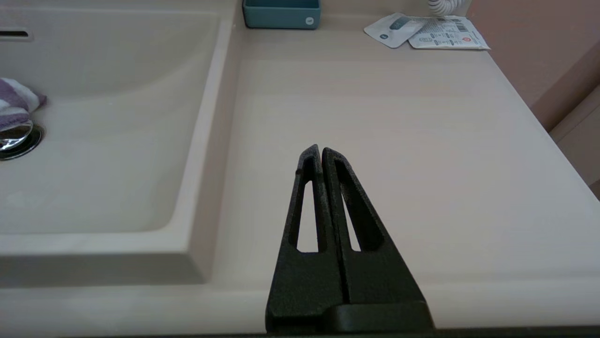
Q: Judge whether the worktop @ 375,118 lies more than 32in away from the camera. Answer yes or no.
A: No
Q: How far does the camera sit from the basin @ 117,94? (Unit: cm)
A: 43.5
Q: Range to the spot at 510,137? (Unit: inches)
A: 13.6
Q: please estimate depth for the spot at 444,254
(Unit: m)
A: 0.259
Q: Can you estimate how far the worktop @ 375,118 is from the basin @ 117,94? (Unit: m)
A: 0.372
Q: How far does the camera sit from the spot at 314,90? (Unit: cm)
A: 38.4
